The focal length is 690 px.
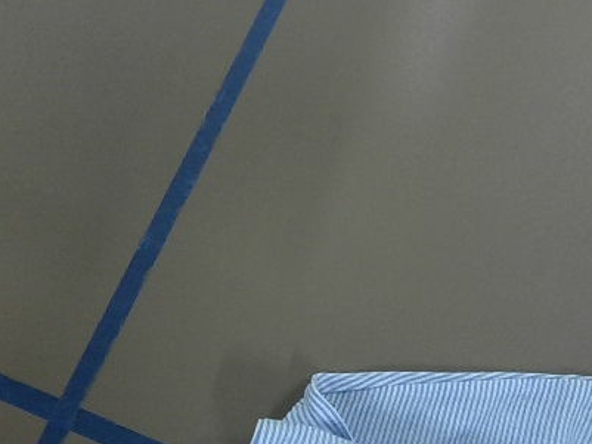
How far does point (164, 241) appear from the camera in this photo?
316 millimetres

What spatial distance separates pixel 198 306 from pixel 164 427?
53 millimetres

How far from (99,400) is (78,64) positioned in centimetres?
15.9

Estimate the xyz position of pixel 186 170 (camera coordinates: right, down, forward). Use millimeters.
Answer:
(-51, -24, 325)

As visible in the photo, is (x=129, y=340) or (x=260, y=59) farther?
(x=260, y=59)

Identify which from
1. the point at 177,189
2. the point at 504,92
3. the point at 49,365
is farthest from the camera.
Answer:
the point at 504,92

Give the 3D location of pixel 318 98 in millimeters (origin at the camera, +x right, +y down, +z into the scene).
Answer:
(11, -61, 338)

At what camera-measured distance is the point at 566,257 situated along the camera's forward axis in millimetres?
323

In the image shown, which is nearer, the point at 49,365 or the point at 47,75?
the point at 49,365

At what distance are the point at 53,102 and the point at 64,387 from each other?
13.2 centimetres

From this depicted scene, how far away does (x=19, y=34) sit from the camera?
33.9 centimetres

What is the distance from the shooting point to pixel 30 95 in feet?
1.087

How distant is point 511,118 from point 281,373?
0.555ft

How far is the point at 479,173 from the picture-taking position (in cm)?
33.2

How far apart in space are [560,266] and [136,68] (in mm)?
225

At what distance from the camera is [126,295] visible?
1.013 ft

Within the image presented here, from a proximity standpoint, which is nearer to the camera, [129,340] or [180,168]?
[129,340]

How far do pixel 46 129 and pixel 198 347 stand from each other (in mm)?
125

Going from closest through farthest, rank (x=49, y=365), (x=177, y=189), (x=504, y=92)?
(x=49, y=365) → (x=177, y=189) → (x=504, y=92)

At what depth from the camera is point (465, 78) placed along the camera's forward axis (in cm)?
34.5

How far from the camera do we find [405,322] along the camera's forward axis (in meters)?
0.311

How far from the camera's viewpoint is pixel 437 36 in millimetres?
350

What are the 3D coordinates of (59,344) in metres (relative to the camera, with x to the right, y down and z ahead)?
(-0.102, 0.053, 0.302)
